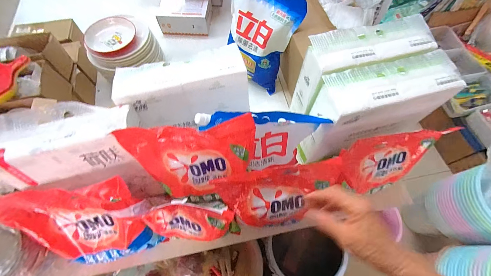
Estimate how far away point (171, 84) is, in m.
0.50
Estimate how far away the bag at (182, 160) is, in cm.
51.2
